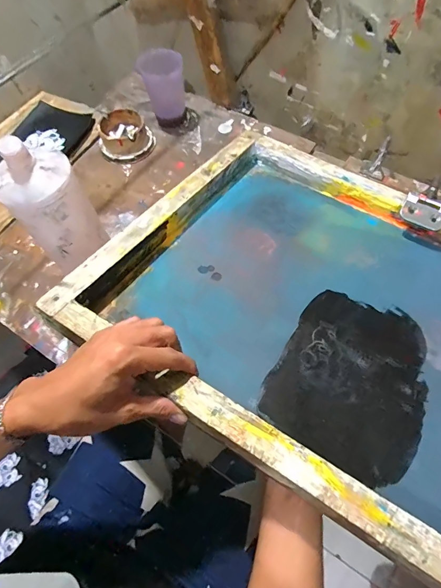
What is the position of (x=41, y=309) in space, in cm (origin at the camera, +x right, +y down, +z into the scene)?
(-18.1, 1.6, 36.1)

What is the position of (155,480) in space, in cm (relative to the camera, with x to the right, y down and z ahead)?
(-9.3, 26.4, 50.9)

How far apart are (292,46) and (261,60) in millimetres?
65

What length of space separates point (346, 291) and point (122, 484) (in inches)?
15.65

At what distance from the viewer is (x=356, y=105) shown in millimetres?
588

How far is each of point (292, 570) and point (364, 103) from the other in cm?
64.4

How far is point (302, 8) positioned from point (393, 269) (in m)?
0.420

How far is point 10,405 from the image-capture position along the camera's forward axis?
0.283 metres

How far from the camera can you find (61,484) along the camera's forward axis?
47.8 centimetres

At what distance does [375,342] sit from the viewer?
39.8 cm

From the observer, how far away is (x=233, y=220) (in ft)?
1.686

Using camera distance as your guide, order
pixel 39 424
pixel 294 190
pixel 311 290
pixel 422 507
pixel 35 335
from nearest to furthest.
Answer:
1. pixel 39 424
2. pixel 422 507
3. pixel 311 290
4. pixel 35 335
5. pixel 294 190

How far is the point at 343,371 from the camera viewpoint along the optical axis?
0.375 meters

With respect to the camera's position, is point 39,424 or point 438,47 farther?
point 438,47

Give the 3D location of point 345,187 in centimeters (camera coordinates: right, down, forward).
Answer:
(19.5, -16.7, 55.2)

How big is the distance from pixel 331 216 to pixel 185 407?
369 mm

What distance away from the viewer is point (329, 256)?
0.477 meters

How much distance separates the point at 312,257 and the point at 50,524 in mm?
477

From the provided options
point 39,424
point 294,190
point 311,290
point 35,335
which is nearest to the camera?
point 39,424

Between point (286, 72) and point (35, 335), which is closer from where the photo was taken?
point (35, 335)

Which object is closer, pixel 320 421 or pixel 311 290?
pixel 320 421

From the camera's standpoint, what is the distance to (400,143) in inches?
23.24

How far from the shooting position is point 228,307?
16.88 inches
